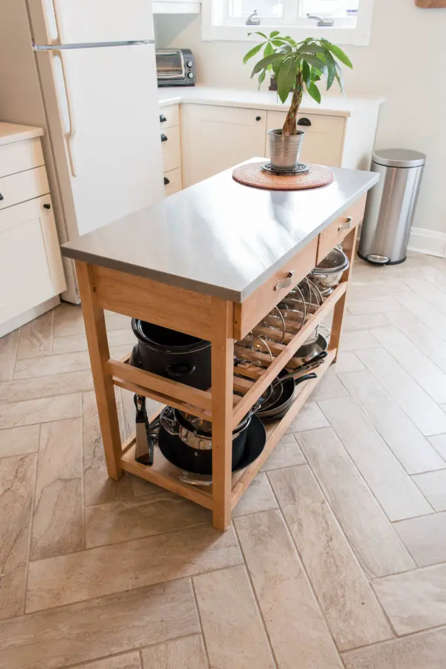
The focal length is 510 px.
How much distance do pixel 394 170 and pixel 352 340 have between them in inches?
47.3

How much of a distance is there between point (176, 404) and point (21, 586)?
672mm

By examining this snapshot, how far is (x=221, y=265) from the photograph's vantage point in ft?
4.01

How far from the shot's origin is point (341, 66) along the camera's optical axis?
327cm

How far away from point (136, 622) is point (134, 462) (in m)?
0.50

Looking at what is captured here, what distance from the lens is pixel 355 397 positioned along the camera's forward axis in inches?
85.9

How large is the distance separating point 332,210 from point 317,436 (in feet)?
2.86

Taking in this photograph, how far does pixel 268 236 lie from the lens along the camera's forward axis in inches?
54.7

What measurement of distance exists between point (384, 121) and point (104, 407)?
9.02ft

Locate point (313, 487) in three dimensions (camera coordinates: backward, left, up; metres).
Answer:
(-1.76, -0.31, -0.52)

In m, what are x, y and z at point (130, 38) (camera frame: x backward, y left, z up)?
(-2.58, 0.46, 1.49)

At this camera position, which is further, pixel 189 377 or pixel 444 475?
pixel 444 475

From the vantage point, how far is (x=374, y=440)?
6.42ft

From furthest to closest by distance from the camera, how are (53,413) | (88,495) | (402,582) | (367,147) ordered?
(367,147) → (53,413) → (88,495) → (402,582)

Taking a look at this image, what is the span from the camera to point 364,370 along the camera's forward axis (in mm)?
2355

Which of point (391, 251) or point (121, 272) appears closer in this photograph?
point (121, 272)

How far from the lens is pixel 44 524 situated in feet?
5.31

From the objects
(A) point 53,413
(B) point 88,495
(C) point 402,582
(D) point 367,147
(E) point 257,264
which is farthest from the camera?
(D) point 367,147

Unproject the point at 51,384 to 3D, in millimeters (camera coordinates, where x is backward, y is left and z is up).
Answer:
(-2234, 746, -218)

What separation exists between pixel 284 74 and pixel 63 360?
154 cm

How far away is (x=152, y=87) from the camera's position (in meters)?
2.81

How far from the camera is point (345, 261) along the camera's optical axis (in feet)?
6.68

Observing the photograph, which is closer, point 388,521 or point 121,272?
point 121,272
